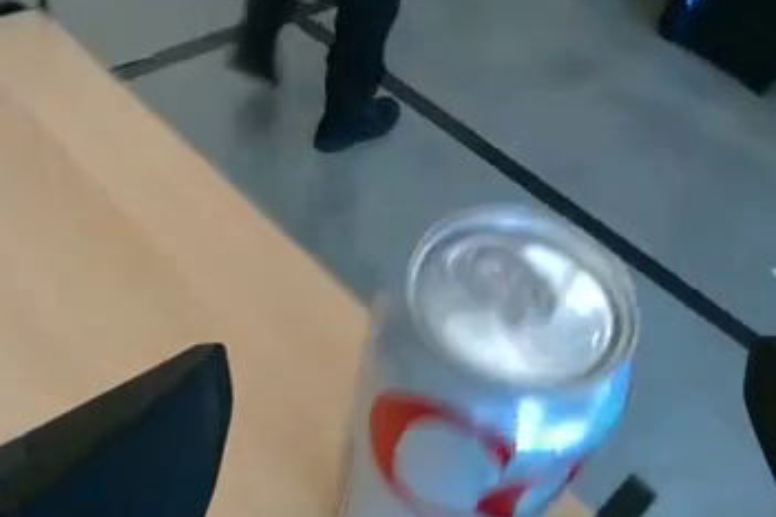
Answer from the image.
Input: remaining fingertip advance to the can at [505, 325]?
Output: About 1.9 in, forward only.
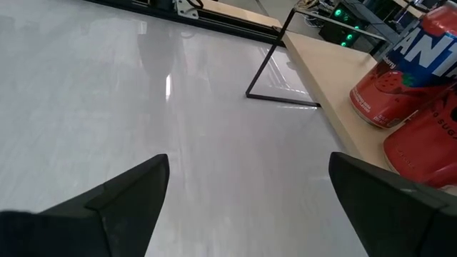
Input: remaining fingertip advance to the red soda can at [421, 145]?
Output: About 3.5 in, forward only.
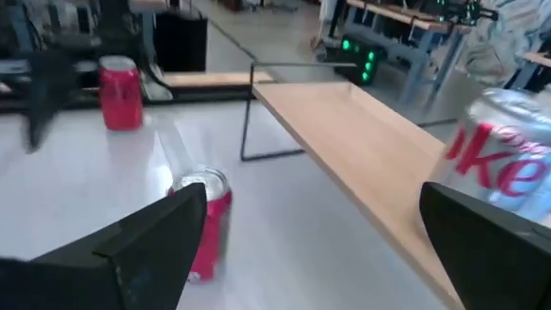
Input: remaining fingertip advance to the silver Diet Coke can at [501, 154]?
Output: About 3.8 in, forward only.
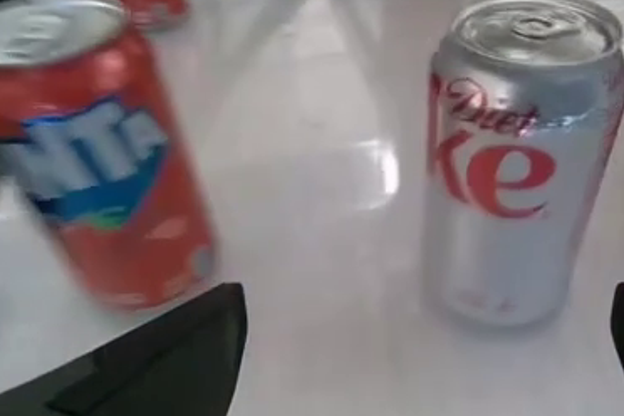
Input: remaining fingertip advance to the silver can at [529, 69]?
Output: About 2.8 in, forward only.
